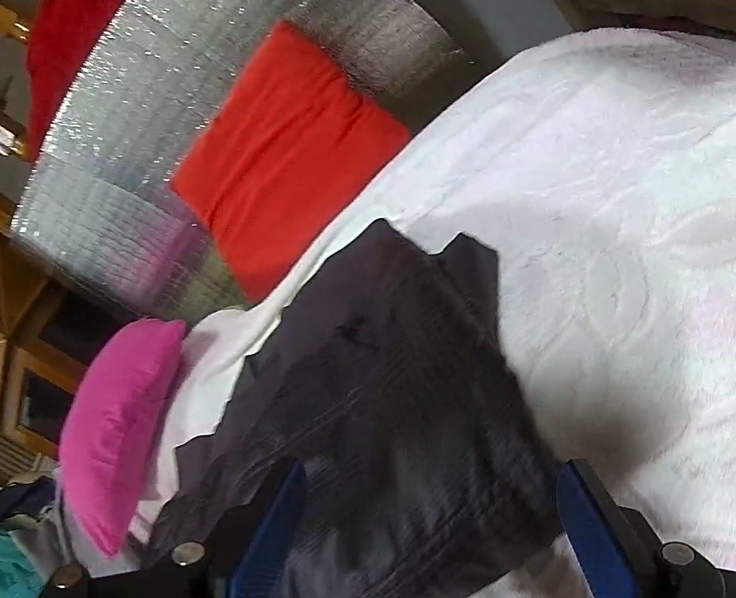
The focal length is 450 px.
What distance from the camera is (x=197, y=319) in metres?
1.120

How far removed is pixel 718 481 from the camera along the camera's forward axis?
128 mm

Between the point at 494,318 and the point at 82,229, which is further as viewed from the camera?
the point at 82,229

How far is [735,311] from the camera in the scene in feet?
0.509

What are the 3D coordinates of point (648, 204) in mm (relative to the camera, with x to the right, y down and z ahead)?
(164, -61, 227)

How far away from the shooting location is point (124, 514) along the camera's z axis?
0.586 meters

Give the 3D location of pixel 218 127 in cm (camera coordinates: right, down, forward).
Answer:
(-29.4, -33.4, 79.6)

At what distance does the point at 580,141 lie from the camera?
306 mm

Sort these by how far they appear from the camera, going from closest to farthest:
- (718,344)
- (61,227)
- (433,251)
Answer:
1. (718,344)
2. (433,251)
3. (61,227)

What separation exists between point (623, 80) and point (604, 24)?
58.1 cm

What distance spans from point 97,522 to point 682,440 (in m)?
0.755

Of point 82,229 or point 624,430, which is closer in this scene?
point 624,430

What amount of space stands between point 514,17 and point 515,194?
676 mm

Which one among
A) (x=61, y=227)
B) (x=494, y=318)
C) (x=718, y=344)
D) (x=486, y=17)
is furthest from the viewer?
(x=61, y=227)

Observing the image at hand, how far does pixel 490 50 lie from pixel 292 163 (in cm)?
47.7

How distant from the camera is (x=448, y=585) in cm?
16.5

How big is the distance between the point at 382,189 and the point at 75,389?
886 mm

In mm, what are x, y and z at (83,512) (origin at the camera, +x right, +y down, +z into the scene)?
(-474, 322, 560)

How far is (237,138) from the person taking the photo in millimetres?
777

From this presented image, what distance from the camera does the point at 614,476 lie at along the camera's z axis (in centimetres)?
16.7

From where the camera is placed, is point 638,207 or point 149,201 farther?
point 149,201

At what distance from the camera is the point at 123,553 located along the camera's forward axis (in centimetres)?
65.9
